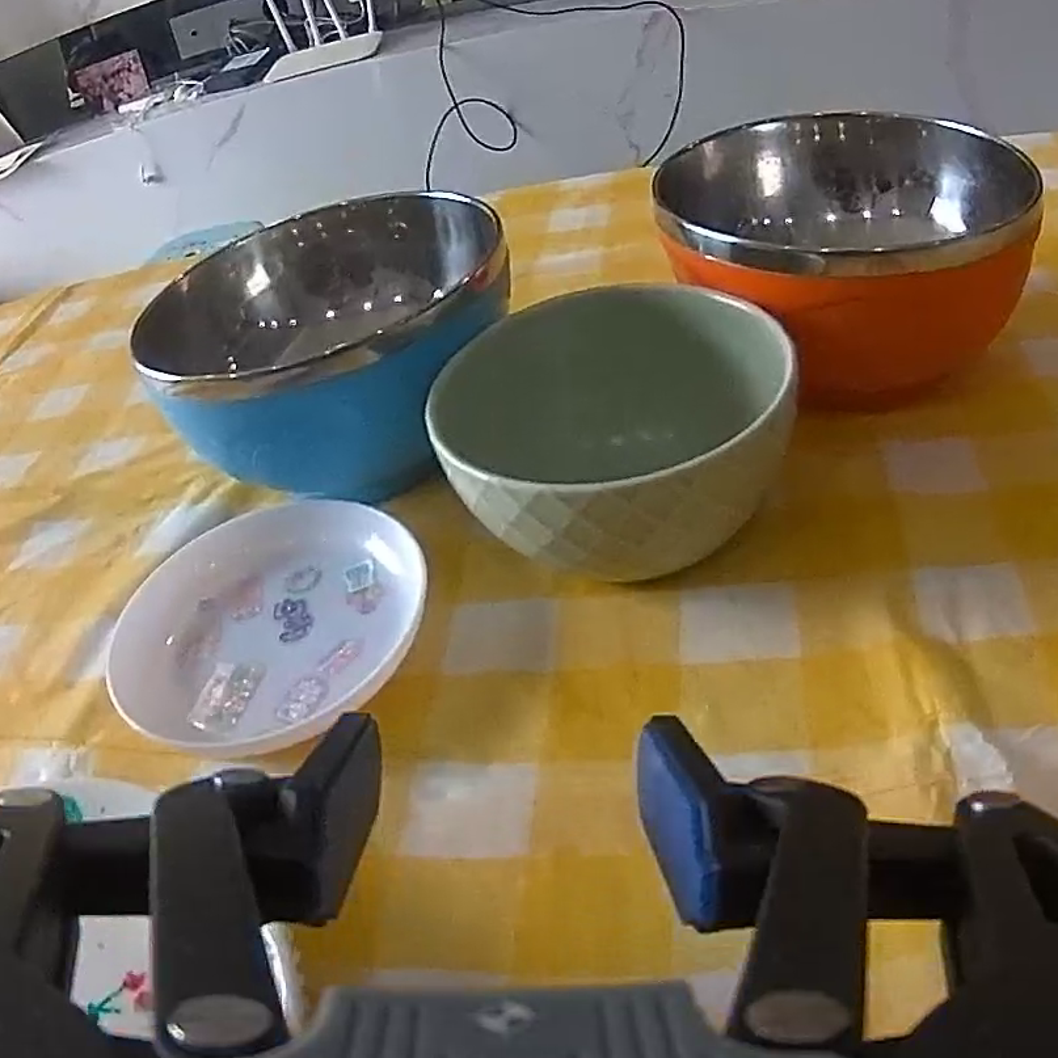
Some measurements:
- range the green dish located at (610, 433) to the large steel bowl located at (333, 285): 0.119 m
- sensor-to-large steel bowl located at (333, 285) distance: 0.339 m
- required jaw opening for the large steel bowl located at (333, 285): 0.108 m
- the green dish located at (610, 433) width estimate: 0.091 m
